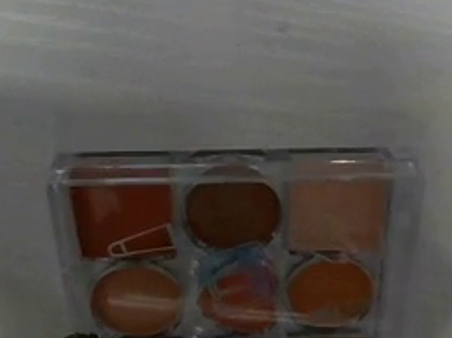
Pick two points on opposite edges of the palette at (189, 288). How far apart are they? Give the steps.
Actual size ≈ 7.2 cm
Edges: (68, 291), (406, 284)
Size in pixels = √((406 − 68)² + (291 − 284)²) = 338 px
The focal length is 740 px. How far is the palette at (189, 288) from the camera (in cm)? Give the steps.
Depth = focal length × actual size / size in pixels = 740 × 7.2 / 338 = 15.8 cm
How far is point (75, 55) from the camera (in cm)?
12.9
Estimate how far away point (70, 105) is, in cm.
13.4
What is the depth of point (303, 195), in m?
0.145
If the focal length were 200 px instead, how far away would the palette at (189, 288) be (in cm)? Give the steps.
Depth = focal length × actual size / size in pixels = 200 × 7.2 / 338 = 4.3 cm
